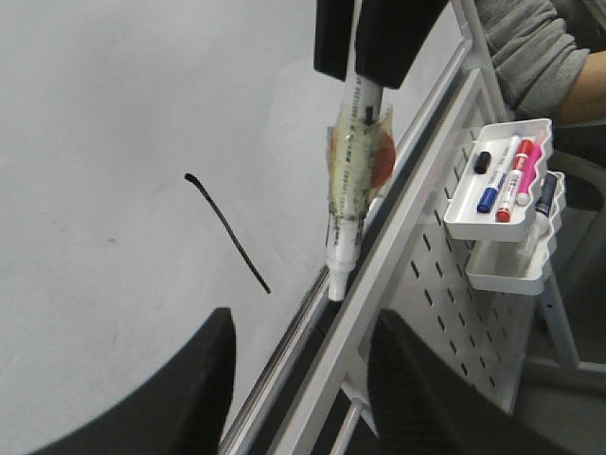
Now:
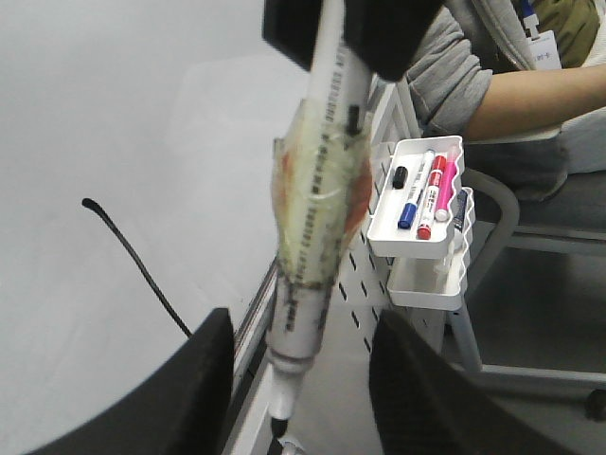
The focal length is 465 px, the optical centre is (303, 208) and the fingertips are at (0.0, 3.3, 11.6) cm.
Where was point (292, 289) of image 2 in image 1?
[337, 220]
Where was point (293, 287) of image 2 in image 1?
[337, 219]
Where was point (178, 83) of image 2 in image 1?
[268, 81]
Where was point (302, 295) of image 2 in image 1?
[343, 224]
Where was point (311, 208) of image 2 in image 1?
[346, 171]
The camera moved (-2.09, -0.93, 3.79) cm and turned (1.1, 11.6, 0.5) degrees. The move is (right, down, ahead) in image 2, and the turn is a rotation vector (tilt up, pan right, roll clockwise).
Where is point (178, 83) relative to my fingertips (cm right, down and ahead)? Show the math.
In image 1: (268, 81)
Lens distortion: small
With the camera's turn undone = (268, 81) rotated by (-1.1, -11.6, -0.5) degrees = (170, 87)
Parallax in x = 170 - 178 = -8 px, too small to triangulate
Depth by eye: about 26.2 cm
Right of the camera = (x - centre x) * depth / focal length = (178 - 303) * 26.2 / 465 = -7.0 cm
Down from the camera = (y - centre y) * depth / focal length = (83 - 208) * 26.2 / 465 = -7.0 cm
From the fingertips = (right, down, depth) - fingertips = (-7.0, -7.0, 26.2) - (0.0, 3.3, 11.6) = (-7.0, -10.3, 14.6) cm
Would the fingertips close on that exact spot? no
